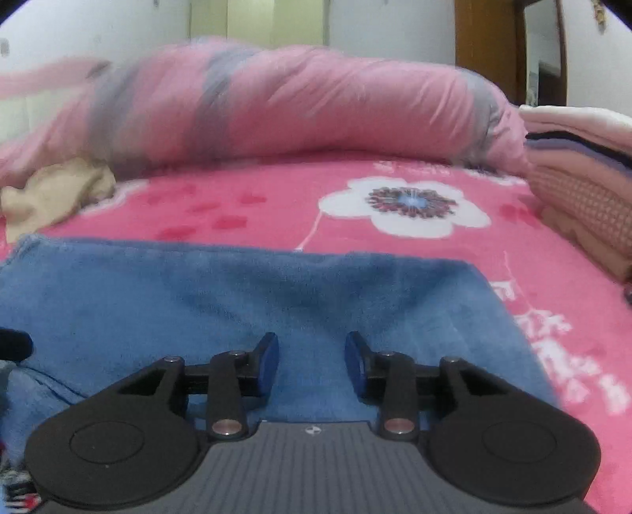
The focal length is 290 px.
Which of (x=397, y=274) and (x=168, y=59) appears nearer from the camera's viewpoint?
(x=397, y=274)

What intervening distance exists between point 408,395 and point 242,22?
7.744ft

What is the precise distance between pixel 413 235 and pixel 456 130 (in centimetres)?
44.8

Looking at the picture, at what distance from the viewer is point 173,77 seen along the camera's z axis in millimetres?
461

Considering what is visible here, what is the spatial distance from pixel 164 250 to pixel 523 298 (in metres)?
0.29

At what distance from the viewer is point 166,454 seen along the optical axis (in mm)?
44

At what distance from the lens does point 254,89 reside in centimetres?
48.4

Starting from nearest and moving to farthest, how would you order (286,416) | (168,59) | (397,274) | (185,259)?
(286,416)
(397,274)
(185,259)
(168,59)

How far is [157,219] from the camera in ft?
1.18

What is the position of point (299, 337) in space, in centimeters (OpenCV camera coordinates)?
(-0.7, 3.2, 14.1)

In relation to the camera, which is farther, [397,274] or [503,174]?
[503,174]

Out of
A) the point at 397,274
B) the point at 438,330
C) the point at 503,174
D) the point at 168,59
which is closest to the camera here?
the point at 438,330

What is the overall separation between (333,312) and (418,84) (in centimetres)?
59.0

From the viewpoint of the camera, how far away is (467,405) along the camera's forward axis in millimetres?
58

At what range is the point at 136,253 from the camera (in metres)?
0.20

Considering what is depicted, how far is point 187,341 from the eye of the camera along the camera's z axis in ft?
0.44

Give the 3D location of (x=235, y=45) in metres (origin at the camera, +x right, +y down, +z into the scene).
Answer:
(-0.179, -0.520, 0.512)

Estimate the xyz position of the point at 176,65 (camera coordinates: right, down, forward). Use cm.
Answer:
(-28.6, -43.2, 45.6)

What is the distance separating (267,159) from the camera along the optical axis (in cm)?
61.9

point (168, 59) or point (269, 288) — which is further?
point (168, 59)

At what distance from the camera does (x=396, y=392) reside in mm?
71

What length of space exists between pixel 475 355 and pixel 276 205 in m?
0.32

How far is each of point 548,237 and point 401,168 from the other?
1.064 ft
